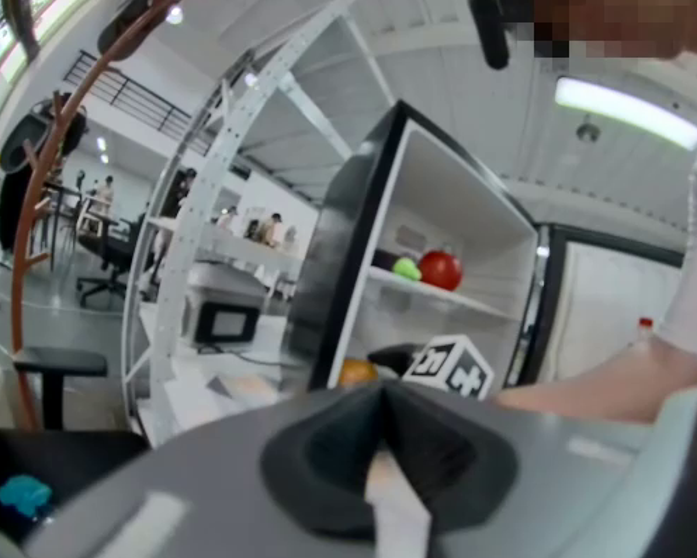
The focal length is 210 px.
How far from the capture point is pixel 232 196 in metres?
4.50

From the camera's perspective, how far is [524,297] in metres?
0.34

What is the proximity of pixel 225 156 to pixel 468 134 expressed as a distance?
7.981 feet

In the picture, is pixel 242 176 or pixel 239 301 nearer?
pixel 239 301

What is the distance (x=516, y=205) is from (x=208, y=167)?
600 millimetres

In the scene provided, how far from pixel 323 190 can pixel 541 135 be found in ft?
7.12

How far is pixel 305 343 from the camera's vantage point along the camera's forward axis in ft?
0.87

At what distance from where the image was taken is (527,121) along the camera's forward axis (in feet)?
4.08

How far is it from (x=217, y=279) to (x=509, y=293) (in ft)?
2.62

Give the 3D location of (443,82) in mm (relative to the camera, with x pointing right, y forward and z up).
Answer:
(759, 1304, 1721)

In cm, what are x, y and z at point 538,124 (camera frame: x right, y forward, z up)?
(169.1, 119.4, 144.4)

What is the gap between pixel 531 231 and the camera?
0.34 meters

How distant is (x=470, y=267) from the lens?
0.50 meters

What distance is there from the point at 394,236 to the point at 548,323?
1.210ft

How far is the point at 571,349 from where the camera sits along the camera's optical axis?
25.7cm

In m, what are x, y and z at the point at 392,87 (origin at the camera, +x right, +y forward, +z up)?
(0.362, 1.574, 1.837)

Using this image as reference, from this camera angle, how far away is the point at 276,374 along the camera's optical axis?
43.5 cm

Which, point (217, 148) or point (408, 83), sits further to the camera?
point (408, 83)

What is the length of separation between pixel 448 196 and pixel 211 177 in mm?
465

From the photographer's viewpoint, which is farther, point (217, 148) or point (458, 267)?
point (217, 148)

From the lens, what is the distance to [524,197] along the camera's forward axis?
203.1 centimetres

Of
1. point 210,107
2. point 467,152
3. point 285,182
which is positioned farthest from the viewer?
point 285,182

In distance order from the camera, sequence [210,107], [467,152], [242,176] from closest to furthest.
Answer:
[467,152] < [210,107] < [242,176]
